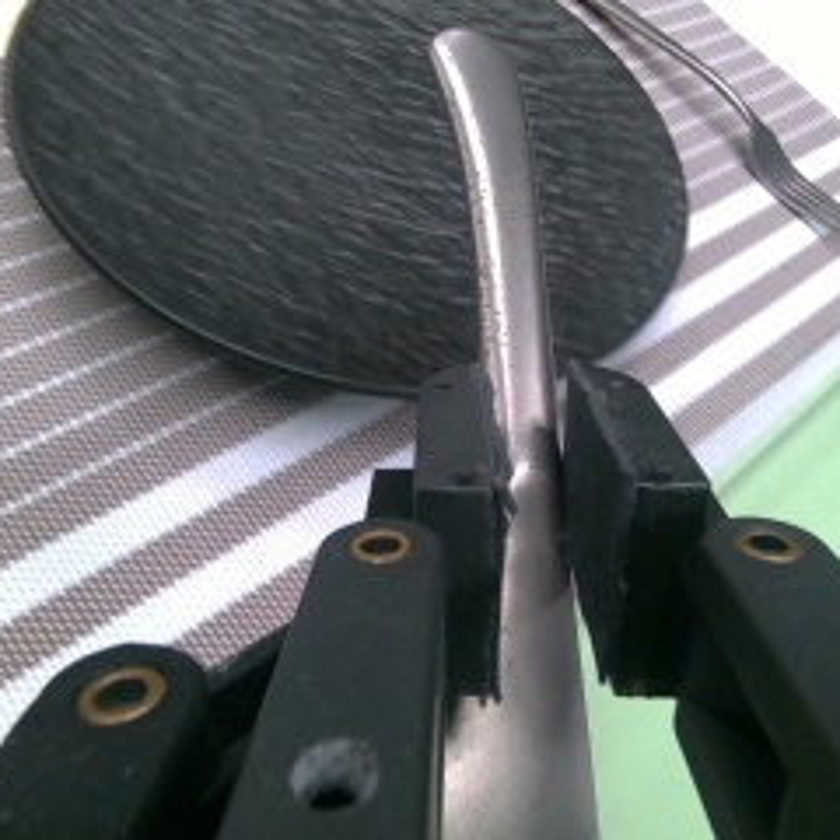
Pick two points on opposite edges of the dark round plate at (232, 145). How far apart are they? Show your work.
Actual size ≈ 19.3 cm
Edges: (40, 197), (684, 197)
Size in pixels = 684 - 40 = 644 px
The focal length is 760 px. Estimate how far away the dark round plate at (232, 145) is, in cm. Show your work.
Distance = focal length × actual size / size in pixels = 760 × 19.3 / 644 = 22.8 cm
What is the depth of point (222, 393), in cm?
19.9
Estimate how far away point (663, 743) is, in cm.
18.1
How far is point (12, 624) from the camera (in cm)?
15.9
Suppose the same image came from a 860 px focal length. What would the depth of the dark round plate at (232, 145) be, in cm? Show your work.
Distance = focal length × actual size / size in pixels = 860 × 19.3 / 644 = 25.8 cm
